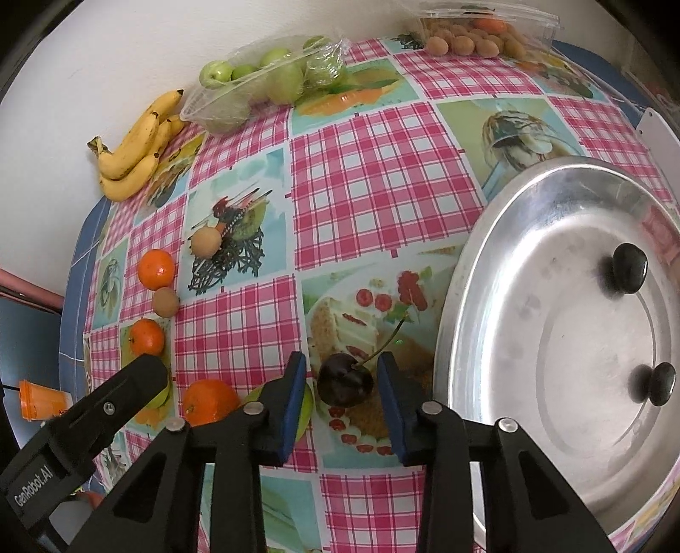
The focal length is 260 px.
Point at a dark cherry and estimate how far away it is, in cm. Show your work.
Position in the image: (345, 380)
Edges: (320, 367), (367, 398)
Size in pixels = √((367 - 320)² + (398 - 367)²) = 56 px
True size ≈ 2.8 cm
Distance = focal length · true size / size in pixels = 260 · 2.8 / 56 = 13.0 cm
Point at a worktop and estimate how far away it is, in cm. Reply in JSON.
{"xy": [374, 170], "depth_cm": 16.2}
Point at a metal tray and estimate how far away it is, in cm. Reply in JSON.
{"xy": [459, 306], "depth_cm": 9.7}
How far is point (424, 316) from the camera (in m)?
0.13
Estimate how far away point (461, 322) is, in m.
0.10
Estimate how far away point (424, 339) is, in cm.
12.9
